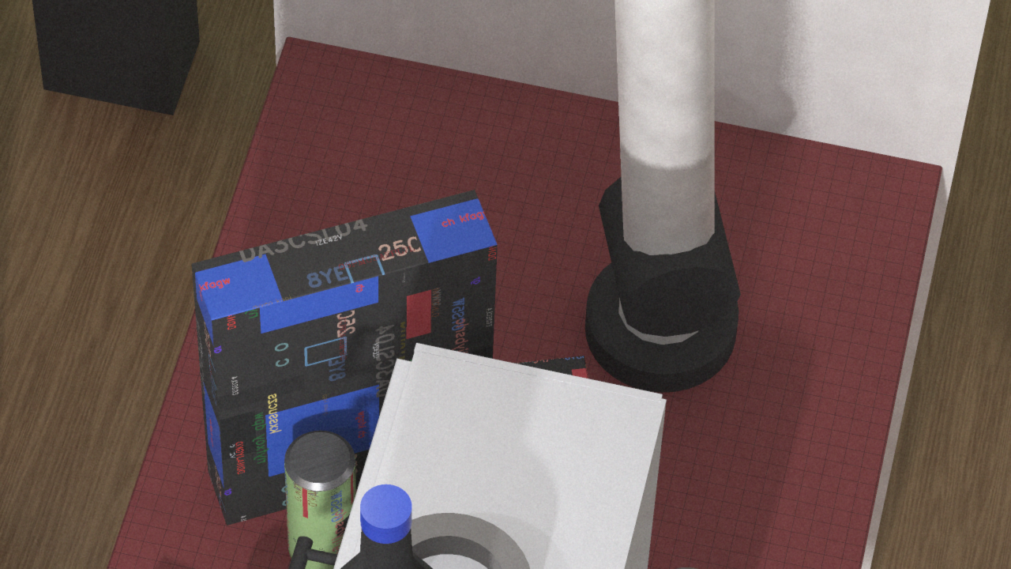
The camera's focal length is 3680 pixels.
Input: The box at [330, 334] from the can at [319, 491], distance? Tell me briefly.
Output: roughly 0.4 ft
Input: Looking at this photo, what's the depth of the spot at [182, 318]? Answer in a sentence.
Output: I'd say 13.3 ft.
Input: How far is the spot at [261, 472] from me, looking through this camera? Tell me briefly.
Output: 9.2 ft or so.
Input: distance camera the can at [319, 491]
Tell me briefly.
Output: Maybe 9.0 ft.
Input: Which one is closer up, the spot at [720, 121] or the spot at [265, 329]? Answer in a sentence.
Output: The closer one is the spot at [265, 329].
